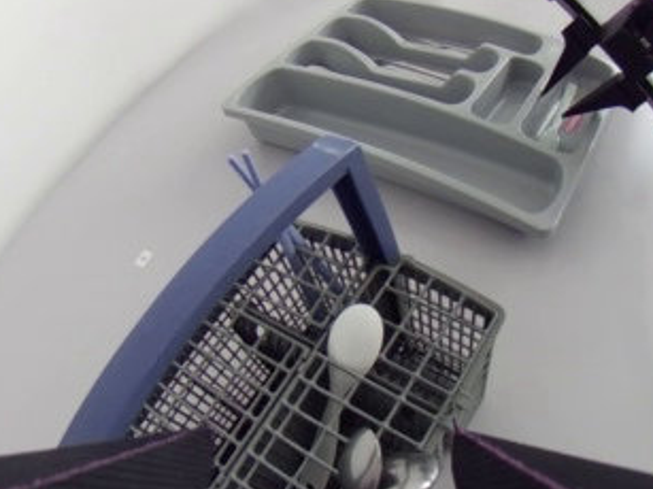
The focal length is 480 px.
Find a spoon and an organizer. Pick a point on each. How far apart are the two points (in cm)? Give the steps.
Spoon: at (358, 328), depth ≈ 22.9 cm
Organizer: at (413, 77), depth ≈ 48.6 cm
Offset in the image plane ≈ 27.6 cm
Depth offset = 48.6 - 22.9 = 25.7 cm
Total distance = √(offset in the image plane² + depth offset²) = √(27.6² + 25.7²) = 37.7 cm
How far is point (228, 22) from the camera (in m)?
0.726
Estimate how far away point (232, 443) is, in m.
0.219
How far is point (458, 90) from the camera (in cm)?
45.5
